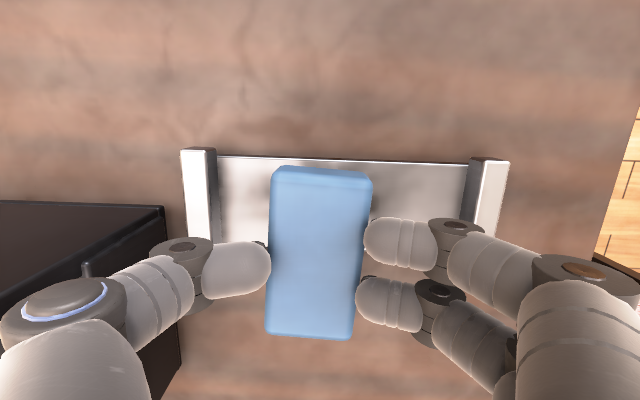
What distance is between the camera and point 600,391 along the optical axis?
0.143 ft

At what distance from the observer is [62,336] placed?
6.7 cm

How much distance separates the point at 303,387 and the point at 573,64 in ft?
0.94

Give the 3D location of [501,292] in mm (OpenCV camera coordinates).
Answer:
(57, 29, 90)

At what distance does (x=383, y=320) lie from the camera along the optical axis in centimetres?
12.7

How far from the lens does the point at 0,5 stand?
0.16 metres

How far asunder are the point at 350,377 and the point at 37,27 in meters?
0.31

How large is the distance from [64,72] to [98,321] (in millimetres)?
171

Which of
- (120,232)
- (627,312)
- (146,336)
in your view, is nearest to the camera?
(627,312)

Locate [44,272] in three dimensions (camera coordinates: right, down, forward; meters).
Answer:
(-0.103, 0.027, 0.108)

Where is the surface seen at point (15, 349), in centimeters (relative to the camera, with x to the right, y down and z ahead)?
(-7.0, 3.4, 6.7)

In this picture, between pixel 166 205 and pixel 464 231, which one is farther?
pixel 166 205

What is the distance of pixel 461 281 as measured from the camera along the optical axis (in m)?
0.10

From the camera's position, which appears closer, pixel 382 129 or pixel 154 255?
pixel 154 255

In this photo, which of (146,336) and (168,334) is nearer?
(146,336)

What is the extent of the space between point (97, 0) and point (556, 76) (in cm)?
26.6

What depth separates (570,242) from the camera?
0.654ft

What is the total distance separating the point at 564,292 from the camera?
0.07 meters

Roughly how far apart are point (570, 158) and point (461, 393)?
7.68 inches

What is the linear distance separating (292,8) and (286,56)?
0.081ft

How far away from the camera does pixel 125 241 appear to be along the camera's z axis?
149mm

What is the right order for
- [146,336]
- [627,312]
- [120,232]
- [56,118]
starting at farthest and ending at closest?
[56,118] > [120,232] > [146,336] > [627,312]

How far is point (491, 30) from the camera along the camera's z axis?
165 millimetres
